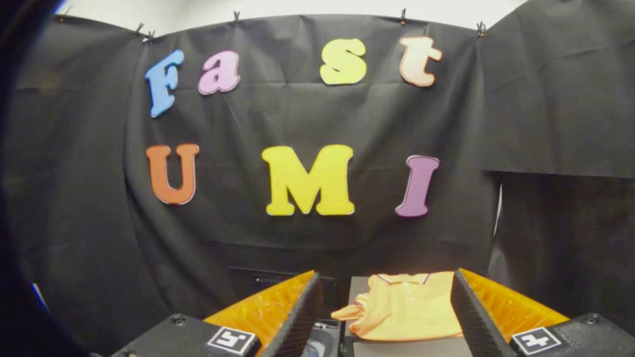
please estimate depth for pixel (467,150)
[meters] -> Approx. 0.924 meters.
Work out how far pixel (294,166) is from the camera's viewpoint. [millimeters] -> Approx. 1028 millimeters.
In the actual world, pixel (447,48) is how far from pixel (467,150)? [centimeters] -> Approx. 55.4 centimeters.
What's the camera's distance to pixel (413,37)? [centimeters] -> Approx. 93.3 centimeters.
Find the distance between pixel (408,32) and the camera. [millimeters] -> Approx. 943 millimeters.
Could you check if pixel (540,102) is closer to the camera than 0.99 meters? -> Yes.
